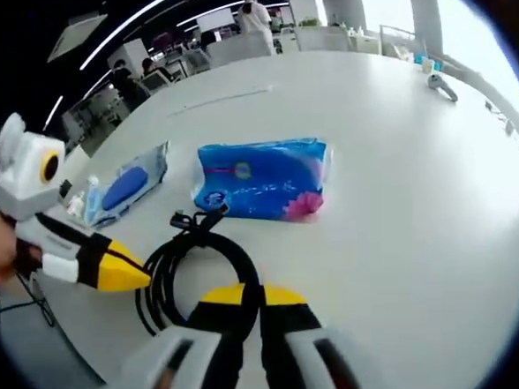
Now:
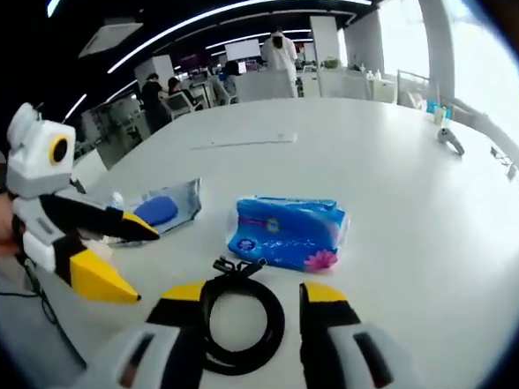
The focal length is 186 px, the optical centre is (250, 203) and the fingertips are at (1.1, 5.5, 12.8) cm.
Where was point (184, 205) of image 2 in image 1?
[153, 170]
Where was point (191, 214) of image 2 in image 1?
[159, 177]
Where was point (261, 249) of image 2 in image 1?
[231, 199]
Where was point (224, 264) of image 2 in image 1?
[182, 219]
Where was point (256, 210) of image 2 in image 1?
[221, 155]
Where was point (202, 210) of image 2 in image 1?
[169, 171]
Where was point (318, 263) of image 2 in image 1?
[300, 208]
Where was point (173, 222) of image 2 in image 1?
[143, 190]
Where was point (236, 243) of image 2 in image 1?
[204, 198]
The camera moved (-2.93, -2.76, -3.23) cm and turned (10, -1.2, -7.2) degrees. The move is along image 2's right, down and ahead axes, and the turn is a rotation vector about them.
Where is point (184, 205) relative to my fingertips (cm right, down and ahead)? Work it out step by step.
Same point in image 1: (153, 170)
Lens distortion: too large to triangulate
Depth by eye: about 30.1 cm
Right of the camera: about -11.3 cm
Down from the camera: about 0.2 cm
From the fingertips = (right, down, depth) - fingertips = (-11.3, 0.2, 30.1) - (1.1, 5.5, 12.8) = (-12.4, -5.3, 17.3) cm
Is that point where the fingertips would close? no
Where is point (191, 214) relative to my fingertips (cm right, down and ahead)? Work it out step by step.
Same point in image 1: (159, 177)
Lens distortion: too large to triangulate
Depth by eye: about 27.4 cm
Right of the camera: about -9.0 cm
Down from the camera: about 1.7 cm
From the fingertips = (right, down, depth) - fingertips = (-9.0, 1.7, 27.4) - (1.1, 5.5, 12.8) = (-10.1, -3.8, 14.6) cm
Is that point where the fingertips would close? no
